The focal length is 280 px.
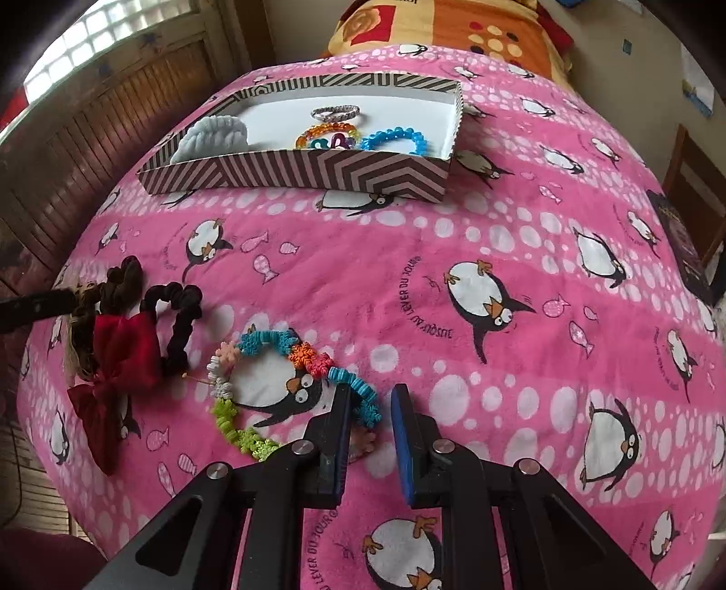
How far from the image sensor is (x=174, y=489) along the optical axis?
4.03 inches

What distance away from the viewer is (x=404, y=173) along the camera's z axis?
0.515 feet

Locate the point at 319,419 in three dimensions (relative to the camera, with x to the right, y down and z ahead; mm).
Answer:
(-16, 35, 96)

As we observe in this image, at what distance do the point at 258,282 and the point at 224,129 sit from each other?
0.598 ft

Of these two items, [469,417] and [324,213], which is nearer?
[469,417]

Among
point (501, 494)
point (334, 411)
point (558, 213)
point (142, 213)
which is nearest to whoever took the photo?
point (501, 494)

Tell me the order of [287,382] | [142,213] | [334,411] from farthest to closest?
[142,213], [287,382], [334,411]

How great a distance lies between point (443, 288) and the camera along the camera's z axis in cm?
14.5

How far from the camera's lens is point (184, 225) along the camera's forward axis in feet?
0.63

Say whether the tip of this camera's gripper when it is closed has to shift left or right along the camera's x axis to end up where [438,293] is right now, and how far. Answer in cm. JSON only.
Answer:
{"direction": "right", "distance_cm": 3.8}

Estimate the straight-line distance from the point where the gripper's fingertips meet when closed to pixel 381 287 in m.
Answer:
0.06

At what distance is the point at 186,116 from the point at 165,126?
7.1cm

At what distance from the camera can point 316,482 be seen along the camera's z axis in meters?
0.07

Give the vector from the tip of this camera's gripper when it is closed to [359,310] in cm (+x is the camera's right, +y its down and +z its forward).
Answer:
(-0.4, -4.2, 1.4)

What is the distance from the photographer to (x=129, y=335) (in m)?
0.12

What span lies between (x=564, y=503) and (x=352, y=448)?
86mm

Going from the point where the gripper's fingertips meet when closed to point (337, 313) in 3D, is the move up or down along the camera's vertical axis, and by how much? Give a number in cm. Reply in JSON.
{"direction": "up", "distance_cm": 4.1}

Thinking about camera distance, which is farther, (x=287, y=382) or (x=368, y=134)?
(x=368, y=134)

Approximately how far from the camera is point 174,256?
0.579 feet

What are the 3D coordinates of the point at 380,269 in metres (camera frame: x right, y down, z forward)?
(0.008, -0.029, 0.153)

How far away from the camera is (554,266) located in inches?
5.82

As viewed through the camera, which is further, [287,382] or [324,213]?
[324,213]

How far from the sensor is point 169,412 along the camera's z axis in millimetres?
123

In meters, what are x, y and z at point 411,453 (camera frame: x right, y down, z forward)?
(0.014, 0.039, 0.076)

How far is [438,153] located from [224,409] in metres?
0.24

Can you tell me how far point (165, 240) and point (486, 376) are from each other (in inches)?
10.05

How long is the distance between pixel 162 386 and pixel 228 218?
0.13 m
